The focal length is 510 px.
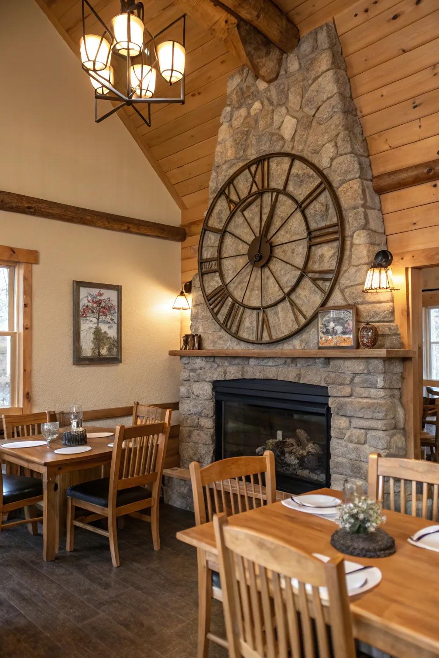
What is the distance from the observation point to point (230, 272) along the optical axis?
4.61m

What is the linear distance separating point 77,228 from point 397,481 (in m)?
3.49

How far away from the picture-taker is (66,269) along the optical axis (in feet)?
15.5

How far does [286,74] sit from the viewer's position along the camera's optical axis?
164 inches

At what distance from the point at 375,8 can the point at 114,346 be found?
3498mm

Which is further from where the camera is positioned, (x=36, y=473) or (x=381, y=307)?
(x=36, y=473)

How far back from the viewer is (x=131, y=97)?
250cm

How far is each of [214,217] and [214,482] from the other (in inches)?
121

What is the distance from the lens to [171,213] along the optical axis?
5.63 metres

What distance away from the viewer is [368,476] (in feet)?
7.57

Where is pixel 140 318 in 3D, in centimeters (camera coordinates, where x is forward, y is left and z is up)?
(530, 81, 11)

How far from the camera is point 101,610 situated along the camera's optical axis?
276cm

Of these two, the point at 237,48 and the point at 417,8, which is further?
the point at 237,48

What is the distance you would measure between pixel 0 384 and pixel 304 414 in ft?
8.37

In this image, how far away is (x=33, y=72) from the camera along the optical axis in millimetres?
4590

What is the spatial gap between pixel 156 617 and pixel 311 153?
3293mm

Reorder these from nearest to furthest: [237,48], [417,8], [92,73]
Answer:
[92,73] → [417,8] → [237,48]

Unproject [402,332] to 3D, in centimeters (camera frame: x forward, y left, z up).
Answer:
(357, -127, -2)

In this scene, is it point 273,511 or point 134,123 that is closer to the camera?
point 273,511

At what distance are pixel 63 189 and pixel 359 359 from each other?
10.1 ft

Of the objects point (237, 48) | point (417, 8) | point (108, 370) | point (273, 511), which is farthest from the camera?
point (108, 370)

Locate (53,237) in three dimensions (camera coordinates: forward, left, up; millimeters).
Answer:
(4636, 1498, 825)

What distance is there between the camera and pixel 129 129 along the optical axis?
5303 mm
